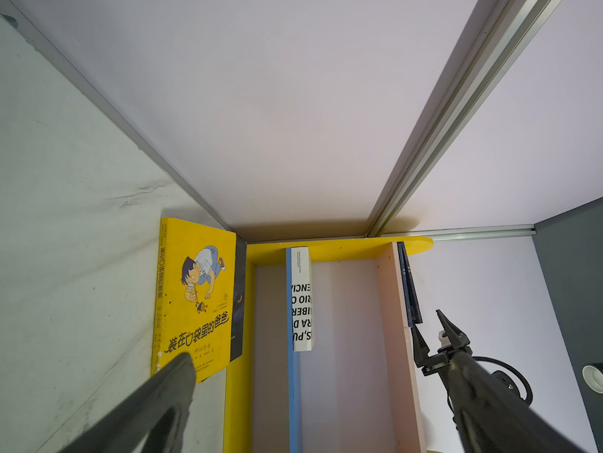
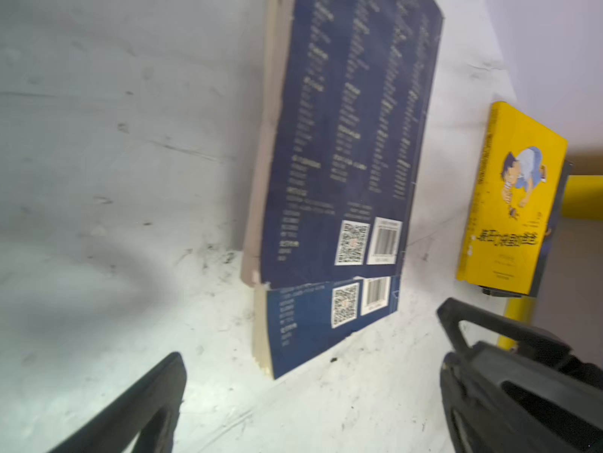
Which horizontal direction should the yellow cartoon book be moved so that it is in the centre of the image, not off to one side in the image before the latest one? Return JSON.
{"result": "right"}
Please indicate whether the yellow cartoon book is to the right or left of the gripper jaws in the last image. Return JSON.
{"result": "right"}
